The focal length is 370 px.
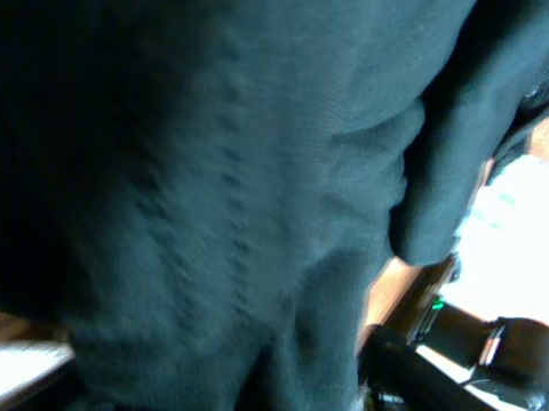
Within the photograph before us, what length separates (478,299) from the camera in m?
1.086

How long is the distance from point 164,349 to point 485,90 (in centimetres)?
14.3

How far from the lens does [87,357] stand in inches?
2.55

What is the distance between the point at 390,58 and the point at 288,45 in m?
0.047

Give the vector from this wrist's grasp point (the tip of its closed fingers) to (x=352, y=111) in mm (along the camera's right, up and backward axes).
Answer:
(27, 60, -10)

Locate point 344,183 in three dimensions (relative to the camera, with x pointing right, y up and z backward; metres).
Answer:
(0.023, 0.007, -0.122)

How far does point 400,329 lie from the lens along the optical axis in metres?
0.409

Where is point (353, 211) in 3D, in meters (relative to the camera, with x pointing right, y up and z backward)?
(0.027, -0.002, -0.129)

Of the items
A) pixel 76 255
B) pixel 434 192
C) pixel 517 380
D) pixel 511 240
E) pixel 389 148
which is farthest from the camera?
pixel 511 240

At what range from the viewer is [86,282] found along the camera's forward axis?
2.39 inches

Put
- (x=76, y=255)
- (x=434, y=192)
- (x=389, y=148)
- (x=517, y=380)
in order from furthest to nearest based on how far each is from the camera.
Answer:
(x=517, y=380), (x=434, y=192), (x=389, y=148), (x=76, y=255)

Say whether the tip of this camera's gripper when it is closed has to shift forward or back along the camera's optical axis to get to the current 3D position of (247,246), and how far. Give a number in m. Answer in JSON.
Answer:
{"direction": "back", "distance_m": 0.021}

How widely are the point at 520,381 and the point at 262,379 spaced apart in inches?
14.79

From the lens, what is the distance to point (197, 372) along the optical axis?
2.79 inches

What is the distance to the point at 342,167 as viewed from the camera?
4.69 inches

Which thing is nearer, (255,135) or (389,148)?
(255,135)

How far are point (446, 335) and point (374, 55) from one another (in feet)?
1.310

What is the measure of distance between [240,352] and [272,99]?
2.08 inches

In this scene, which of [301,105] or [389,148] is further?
[389,148]

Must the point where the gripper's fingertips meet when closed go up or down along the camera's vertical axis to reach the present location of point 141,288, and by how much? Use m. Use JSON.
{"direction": "up", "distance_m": 0.020}

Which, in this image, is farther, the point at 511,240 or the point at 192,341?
the point at 511,240

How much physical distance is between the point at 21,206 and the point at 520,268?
118.4cm

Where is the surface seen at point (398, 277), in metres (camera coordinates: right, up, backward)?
(0.118, -0.070, -0.359)

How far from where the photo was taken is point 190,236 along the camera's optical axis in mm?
64

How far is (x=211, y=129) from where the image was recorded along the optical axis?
0.197 ft

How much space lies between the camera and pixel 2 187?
60mm

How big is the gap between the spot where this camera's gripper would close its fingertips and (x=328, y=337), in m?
0.025
